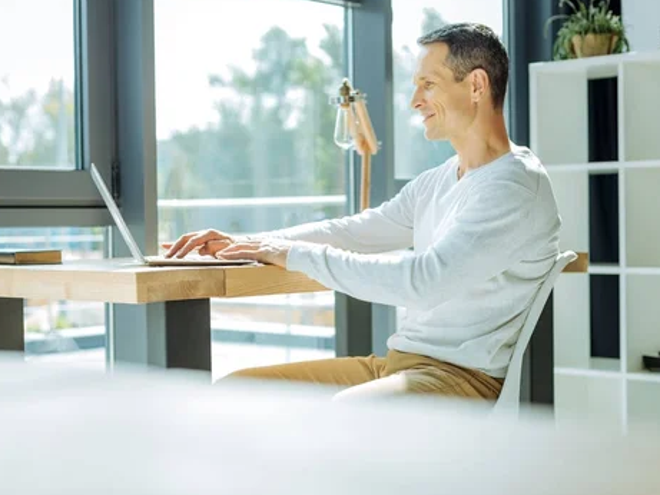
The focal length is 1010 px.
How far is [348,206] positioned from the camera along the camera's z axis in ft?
11.8

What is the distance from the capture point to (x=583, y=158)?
3.94 meters

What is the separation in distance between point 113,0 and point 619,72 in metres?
1.81

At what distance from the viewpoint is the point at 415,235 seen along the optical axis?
7.28ft

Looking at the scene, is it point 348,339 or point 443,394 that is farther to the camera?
point 348,339

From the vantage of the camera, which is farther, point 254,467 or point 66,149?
point 66,149

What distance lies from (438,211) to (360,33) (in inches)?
66.6

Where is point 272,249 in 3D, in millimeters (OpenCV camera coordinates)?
(-104, 4, 1836)

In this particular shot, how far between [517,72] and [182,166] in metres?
1.84

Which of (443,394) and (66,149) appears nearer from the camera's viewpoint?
(443,394)

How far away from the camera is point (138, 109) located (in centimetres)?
280

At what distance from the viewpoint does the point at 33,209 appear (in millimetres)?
2643

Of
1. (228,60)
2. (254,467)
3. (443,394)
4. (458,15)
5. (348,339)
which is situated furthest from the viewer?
(458,15)

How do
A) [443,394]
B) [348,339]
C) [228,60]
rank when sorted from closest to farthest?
[443,394], [348,339], [228,60]

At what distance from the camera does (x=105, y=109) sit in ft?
9.22

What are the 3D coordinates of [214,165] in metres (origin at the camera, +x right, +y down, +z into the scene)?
(-0.36, -0.25, 3.11)

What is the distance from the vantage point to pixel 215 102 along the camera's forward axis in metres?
3.11

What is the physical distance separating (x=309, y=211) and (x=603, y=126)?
1366 mm

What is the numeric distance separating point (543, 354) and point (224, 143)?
1407 mm

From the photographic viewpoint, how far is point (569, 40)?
3.82m

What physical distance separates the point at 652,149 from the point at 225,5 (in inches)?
65.4

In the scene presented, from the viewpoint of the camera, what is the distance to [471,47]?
6.79 ft

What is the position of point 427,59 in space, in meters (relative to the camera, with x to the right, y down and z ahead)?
(0.20, -0.39, 2.11)
